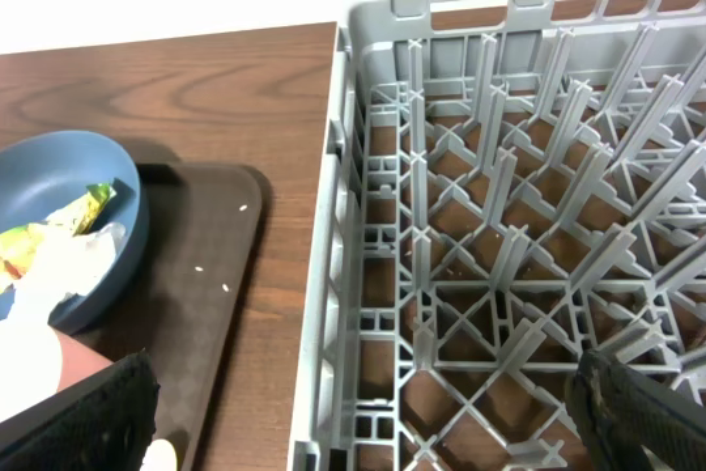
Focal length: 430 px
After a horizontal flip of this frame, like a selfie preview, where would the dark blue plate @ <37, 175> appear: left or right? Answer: right
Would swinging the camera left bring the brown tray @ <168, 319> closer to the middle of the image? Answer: yes
